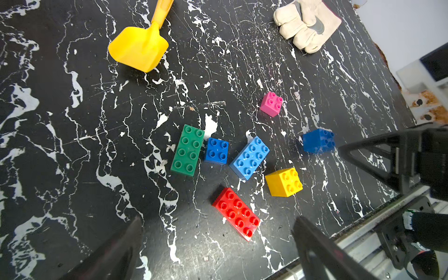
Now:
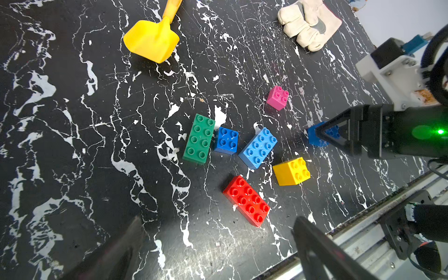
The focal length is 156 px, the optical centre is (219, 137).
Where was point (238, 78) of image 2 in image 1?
[231, 84]
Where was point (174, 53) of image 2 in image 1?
[163, 60]
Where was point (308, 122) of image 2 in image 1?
[303, 128]
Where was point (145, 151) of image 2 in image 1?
[132, 164]
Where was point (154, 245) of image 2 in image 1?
[140, 262]
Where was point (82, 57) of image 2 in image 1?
[67, 68]
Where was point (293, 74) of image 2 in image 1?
[288, 77]
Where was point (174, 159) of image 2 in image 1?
[162, 171]
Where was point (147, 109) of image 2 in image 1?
[134, 120]
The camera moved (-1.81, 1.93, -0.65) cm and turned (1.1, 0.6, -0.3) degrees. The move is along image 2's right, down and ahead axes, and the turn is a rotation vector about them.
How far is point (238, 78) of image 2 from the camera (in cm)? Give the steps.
Same point in image 1: (231, 84)
Lens distortion: small
With the camera's turn undone = (231, 84) rotated by (-1.1, -0.6, 0.3) degrees = (230, 87)
Shift in y = 87 - 78 = 9 px, too small to triangulate
Depth by eye ≈ 30.1 cm
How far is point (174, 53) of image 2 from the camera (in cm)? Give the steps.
Same point in image 1: (163, 60)
Lens distortion: small, but non-square pixels can throw off triangulation
Depth by eye ≈ 27.1 cm
